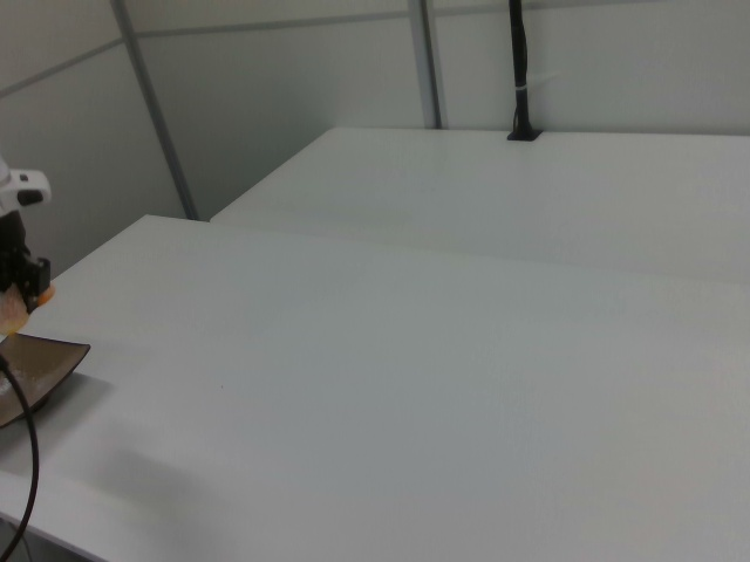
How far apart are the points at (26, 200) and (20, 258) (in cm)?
9.2
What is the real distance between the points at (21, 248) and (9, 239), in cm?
2.5
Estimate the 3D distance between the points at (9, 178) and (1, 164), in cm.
2.3
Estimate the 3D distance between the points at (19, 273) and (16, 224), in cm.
8.1
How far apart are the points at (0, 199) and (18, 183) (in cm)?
3.5
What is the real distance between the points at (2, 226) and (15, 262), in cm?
6.6
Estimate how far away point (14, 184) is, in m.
0.990
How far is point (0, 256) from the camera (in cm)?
104.8
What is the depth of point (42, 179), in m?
1.024
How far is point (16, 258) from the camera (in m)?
1.039
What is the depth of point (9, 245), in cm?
102.1
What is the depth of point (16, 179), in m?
1.003
